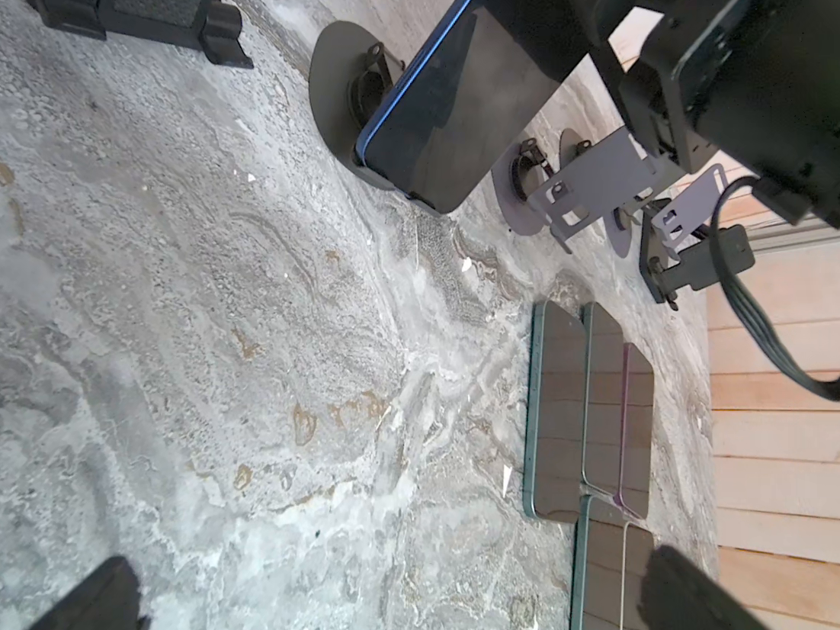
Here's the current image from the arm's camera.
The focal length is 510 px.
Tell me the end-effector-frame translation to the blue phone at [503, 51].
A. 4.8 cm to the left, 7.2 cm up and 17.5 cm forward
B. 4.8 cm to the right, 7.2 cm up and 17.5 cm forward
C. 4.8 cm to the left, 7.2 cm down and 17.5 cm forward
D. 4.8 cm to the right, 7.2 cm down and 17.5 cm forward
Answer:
B.
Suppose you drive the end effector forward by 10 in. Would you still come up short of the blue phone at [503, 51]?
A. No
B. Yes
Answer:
A.
